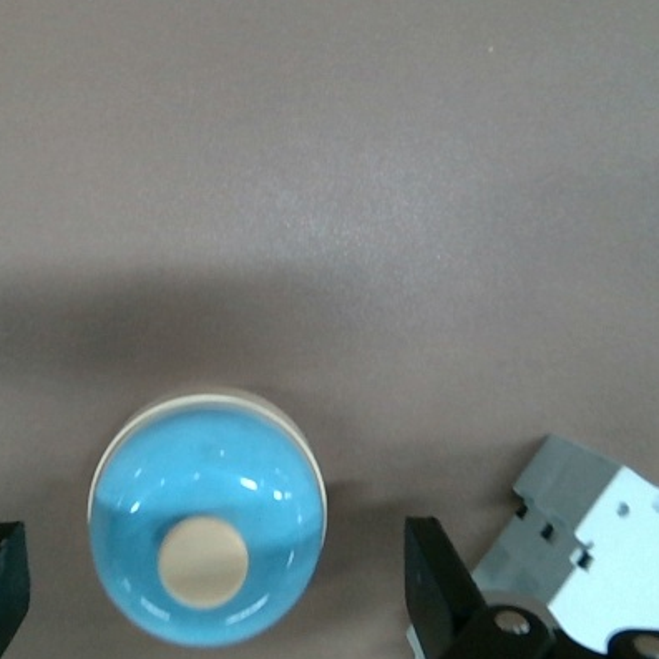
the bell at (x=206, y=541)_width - 57 mm
